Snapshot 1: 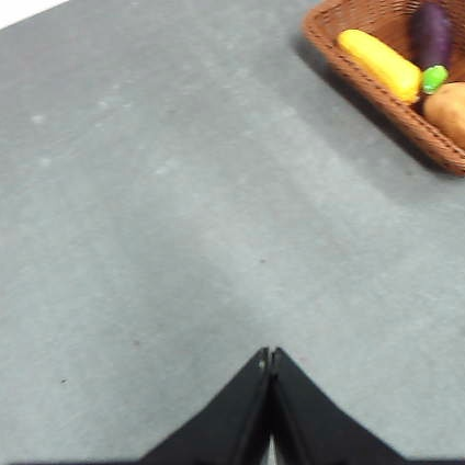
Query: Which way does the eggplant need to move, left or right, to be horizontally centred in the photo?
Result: left
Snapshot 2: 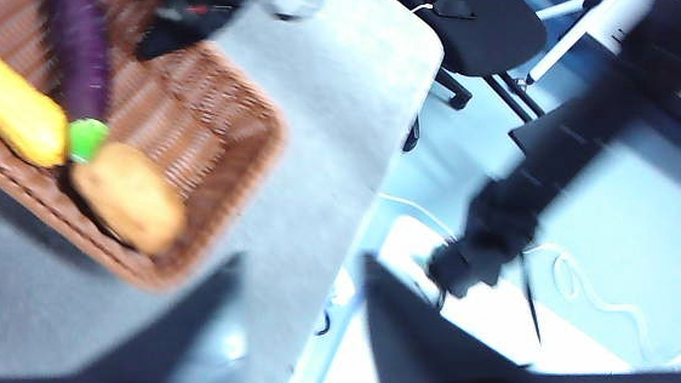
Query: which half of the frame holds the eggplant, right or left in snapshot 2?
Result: left
